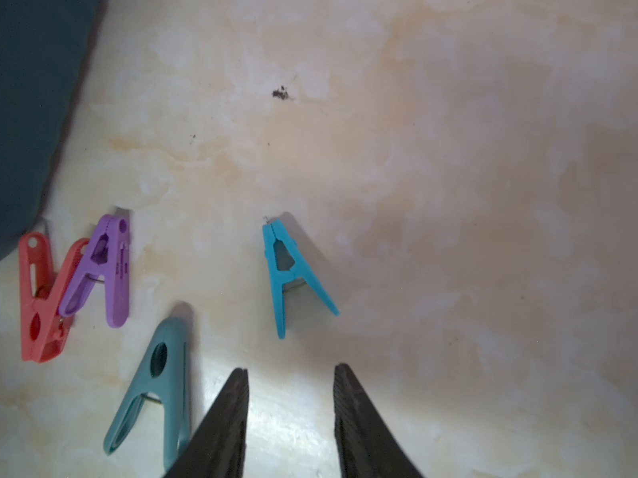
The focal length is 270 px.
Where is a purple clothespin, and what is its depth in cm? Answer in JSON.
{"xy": [105, 259], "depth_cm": 13.2}
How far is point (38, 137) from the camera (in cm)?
12.1
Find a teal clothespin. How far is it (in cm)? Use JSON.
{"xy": [161, 377], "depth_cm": 11.7}
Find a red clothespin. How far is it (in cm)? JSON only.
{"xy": [44, 326], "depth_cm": 12.4}
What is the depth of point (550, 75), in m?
0.133
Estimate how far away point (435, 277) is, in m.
0.128
